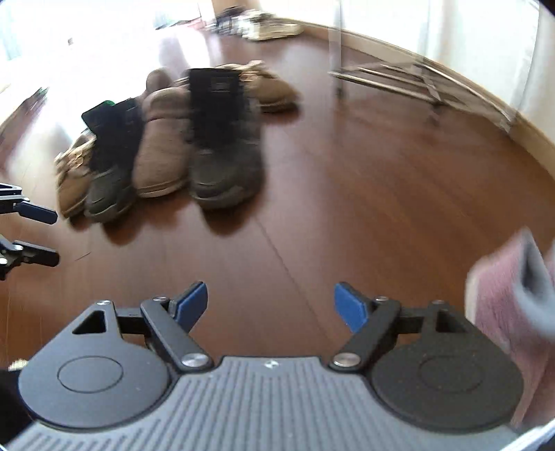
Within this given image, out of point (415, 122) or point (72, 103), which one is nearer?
point (415, 122)

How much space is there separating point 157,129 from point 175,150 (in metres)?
0.060

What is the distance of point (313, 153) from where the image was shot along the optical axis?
450 mm

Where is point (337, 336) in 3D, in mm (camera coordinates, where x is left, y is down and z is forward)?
(-72, 118, 263)

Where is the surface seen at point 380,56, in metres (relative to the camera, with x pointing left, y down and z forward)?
(-0.404, -0.639, 0.756)

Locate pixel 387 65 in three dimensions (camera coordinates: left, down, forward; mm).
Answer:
(-327, -459, 580)

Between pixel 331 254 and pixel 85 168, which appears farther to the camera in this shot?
pixel 85 168

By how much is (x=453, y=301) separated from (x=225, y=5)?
220.8 cm

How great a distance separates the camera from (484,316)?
0.198 meters

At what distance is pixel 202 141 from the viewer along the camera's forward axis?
1.192ft

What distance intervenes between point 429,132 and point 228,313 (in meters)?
0.537

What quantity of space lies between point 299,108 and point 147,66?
3.580ft

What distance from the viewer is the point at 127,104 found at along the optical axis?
1.221 ft

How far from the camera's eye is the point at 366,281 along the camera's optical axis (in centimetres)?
29.8

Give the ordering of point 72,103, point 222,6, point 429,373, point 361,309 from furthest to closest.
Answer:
point 222,6 → point 72,103 → point 361,309 → point 429,373

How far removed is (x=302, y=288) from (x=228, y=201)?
15.0 cm

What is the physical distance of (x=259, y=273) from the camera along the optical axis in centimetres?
32.1

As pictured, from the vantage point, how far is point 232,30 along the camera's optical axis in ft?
3.947

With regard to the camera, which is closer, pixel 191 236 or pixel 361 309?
pixel 361 309

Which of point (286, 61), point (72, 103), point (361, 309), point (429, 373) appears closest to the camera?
point (429, 373)

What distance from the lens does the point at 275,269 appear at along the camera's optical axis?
0.322 meters

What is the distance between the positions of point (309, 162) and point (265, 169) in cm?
7.7

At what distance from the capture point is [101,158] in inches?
14.93
